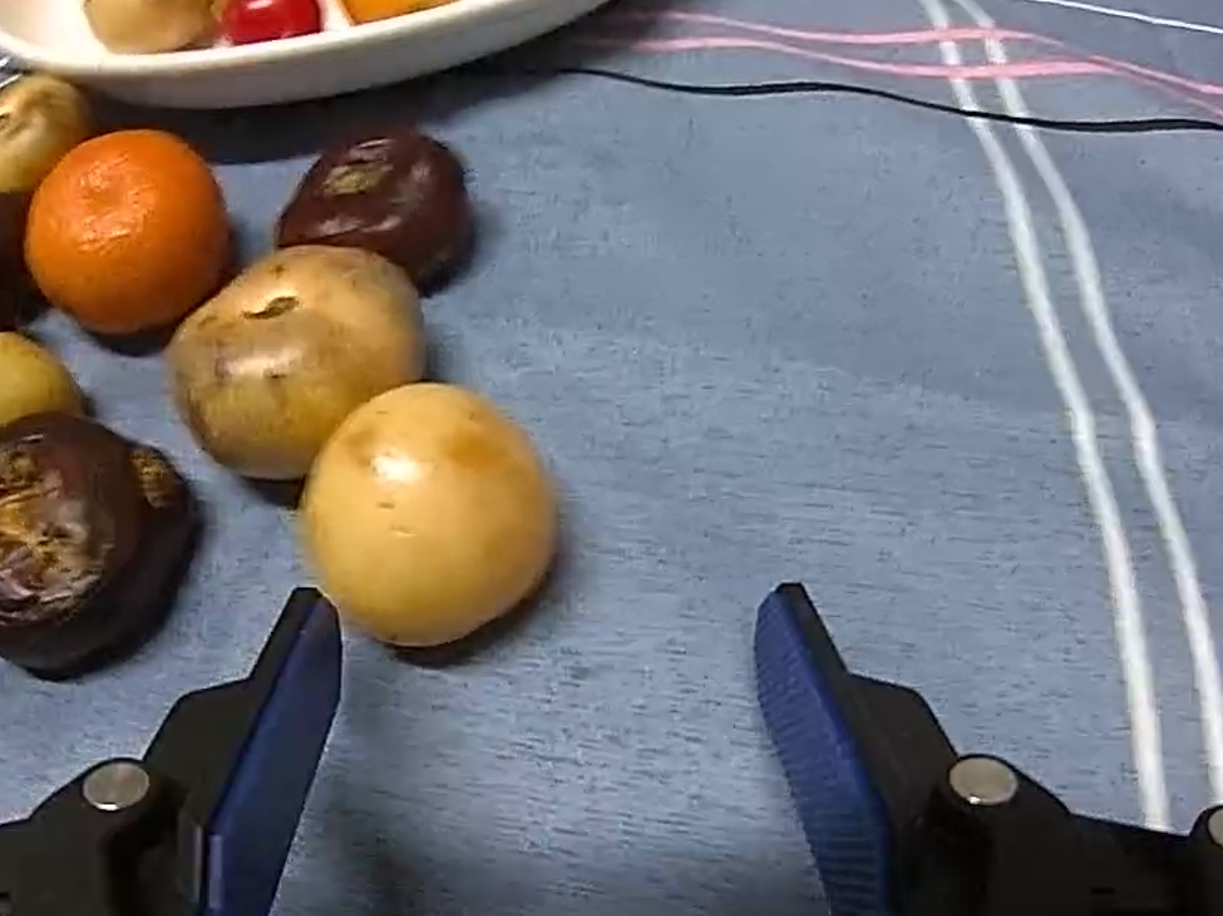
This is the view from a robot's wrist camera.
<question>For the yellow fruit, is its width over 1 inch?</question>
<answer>Yes</answer>
